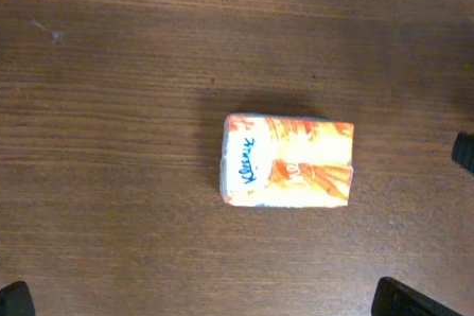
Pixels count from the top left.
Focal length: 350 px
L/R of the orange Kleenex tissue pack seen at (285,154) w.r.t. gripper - Right
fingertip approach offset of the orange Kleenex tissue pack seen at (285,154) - 11.5 cm
